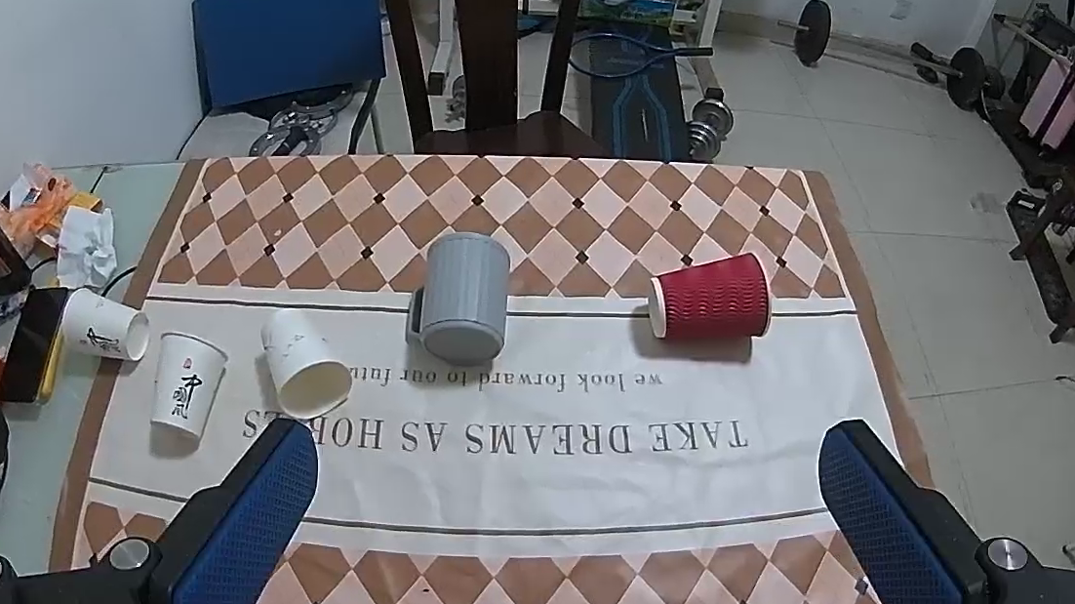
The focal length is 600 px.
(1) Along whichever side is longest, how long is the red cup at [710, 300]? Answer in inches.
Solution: Approximately 4.8 in.
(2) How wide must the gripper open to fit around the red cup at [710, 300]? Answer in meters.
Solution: Roughly 0.075 m.
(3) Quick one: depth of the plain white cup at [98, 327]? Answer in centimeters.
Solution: Its depth is about 49.3 cm.
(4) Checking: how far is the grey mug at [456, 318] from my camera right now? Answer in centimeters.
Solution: Around 52.9 cm.
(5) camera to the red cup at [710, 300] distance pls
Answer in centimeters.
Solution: It's roughly 58.0 cm from the lens.
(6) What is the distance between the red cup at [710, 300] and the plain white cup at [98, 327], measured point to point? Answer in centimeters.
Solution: About 64.7 cm, straight-line.
